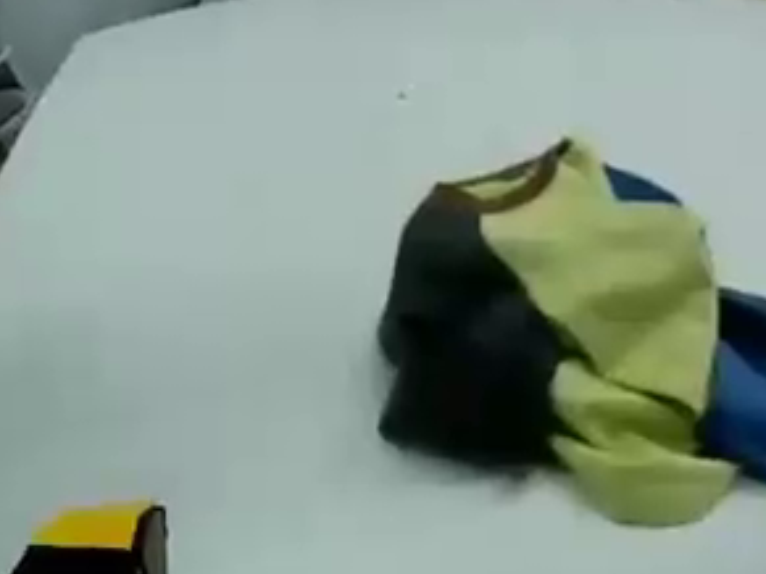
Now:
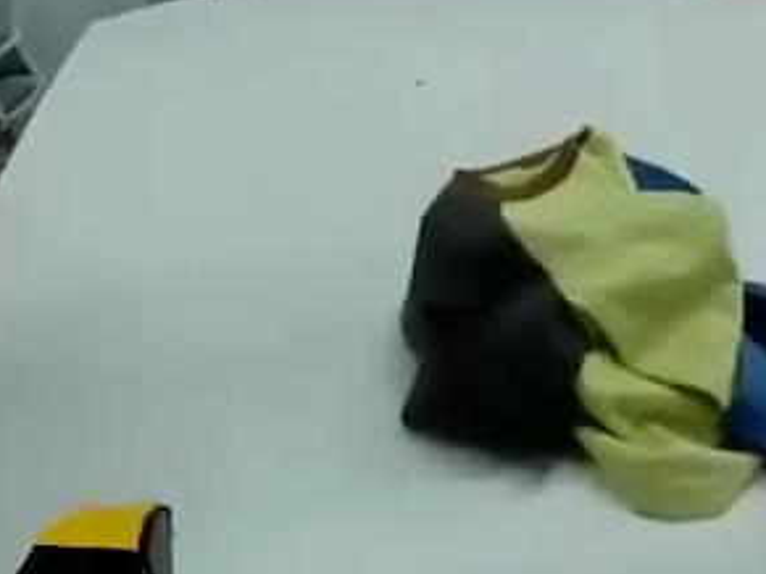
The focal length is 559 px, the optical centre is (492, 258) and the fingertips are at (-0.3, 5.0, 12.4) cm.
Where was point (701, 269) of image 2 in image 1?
[676, 278]
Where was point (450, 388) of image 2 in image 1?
[426, 398]
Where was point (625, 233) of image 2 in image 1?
[601, 243]
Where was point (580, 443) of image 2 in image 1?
[554, 452]
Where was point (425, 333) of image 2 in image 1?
[402, 344]
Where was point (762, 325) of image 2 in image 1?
[739, 332]
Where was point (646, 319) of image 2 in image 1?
[621, 328]
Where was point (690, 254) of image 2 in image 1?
[666, 262]
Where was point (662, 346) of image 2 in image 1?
[636, 354]
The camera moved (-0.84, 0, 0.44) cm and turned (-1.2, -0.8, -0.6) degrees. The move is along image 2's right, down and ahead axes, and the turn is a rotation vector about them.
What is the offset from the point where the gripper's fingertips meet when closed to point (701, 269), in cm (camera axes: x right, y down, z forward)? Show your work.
Same point in image 1: (676, 278)
Lens distortion: too large to triangulate
Depth by eye ≈ 27.4 cm
Right of the camera ≈ 10.8 cm
Down from the camera ≈ 0.6 cm
Offset = (right, down, depth) − fingertips = (10.8, 0.6, 27.4) − (-0.3, 5.0, 12.4) = (11.1, -4.4, 15.0) cm
Would the fingertips close on that exact spot? no
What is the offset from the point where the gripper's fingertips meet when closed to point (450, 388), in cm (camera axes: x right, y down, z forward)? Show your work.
Same point in image 1: (426, 398)
Lens distortion: small
With the camera's turn undone = (426, 398) rotated by (1.2, 0.8, 0.6) degrees = (433, 385)
Parallax in x = 433 − 450 = -17 px
Pixels from centre = 433 − 492 = -59 px
Depth = (focal length × move right − pixels from centre × move ahead) / parallax = (559 × (-0.84) − (-59) × 0.44) / (-17) = (-469.56 − (-25.96)) / (-17) = -443.6 / (-17) = 26.1 cm
Right of the camera = (x − centre x) × depth / focal length = (450 − 492) × 26.1 / 559 = -2.0 cm
Down from the camera = (y − centre y) × depth / focal length = (388 − 258) × 26.1 / 559 = 6.1 cm
Offset = (right, down, depth) − fingertips = (-2.0, 6.1, 26.1) − (-0.3, 5.0, 12.4) = (-1.7, 1.1, 13.7) cm
Would the fingertips close on that exact spot? no
